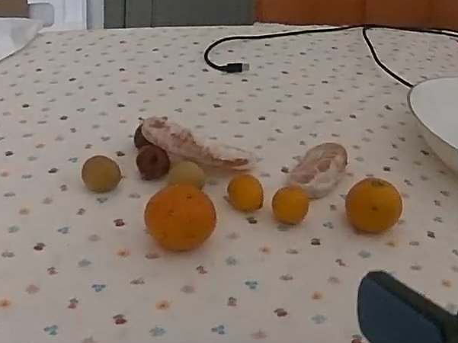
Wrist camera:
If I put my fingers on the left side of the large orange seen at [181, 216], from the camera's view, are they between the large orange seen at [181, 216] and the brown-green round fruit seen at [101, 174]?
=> yes
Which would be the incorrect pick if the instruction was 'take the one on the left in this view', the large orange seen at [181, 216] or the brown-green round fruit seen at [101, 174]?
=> the large orange
